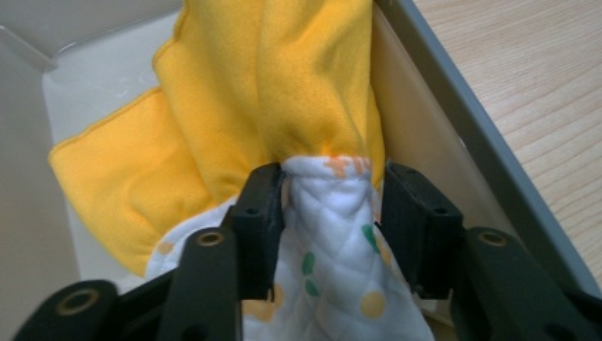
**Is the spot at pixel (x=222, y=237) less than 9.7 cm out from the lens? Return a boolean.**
True

